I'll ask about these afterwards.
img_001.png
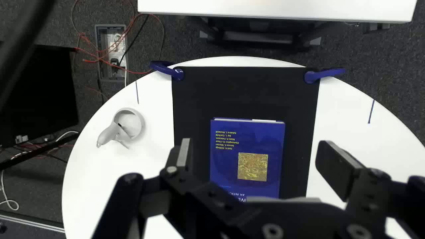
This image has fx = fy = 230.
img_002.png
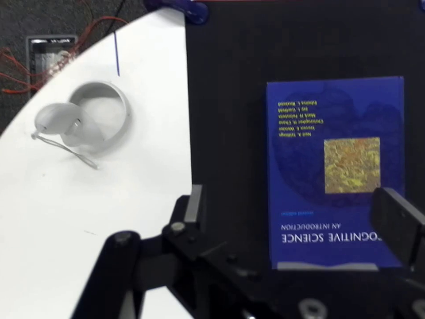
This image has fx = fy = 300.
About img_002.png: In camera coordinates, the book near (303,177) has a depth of 40.4 cm.
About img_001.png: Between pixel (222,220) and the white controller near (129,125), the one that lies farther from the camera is the white controller near (129,125).
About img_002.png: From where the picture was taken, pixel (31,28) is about 123.7 cm away.
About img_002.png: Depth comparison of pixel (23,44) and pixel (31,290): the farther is pixel (23,44).
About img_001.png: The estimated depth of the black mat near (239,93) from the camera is 58.5 cm.
